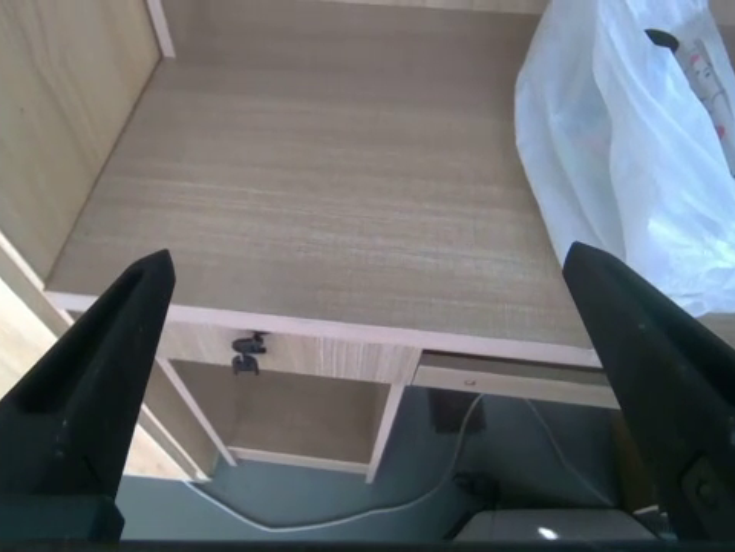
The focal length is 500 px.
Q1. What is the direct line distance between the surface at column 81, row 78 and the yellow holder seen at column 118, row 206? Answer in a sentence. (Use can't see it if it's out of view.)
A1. can't see it

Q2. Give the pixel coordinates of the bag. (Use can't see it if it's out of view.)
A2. column 640, row 138

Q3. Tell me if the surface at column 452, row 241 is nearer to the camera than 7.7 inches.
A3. No

